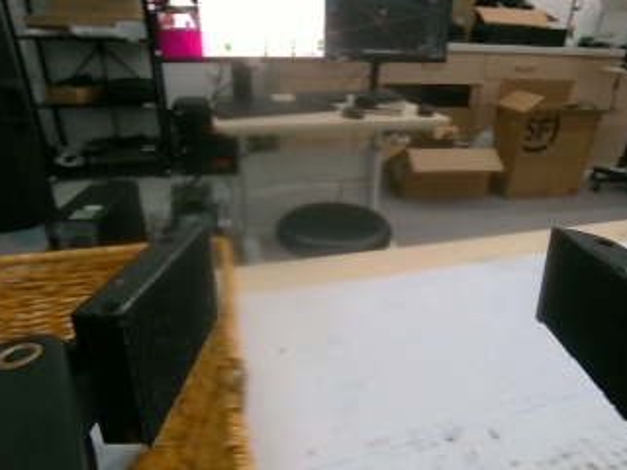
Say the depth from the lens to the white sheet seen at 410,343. Somewhere near 1.2 ft.
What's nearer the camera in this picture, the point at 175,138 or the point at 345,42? The point at 345,42 sits closer.
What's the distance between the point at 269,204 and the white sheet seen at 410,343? Straight line: 5.9 ft.
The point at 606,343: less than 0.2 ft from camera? no
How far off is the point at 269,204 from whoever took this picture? Estimated at 6.9 ft.
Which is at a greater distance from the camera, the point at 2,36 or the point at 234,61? The point at 2,36 is the more distant one.
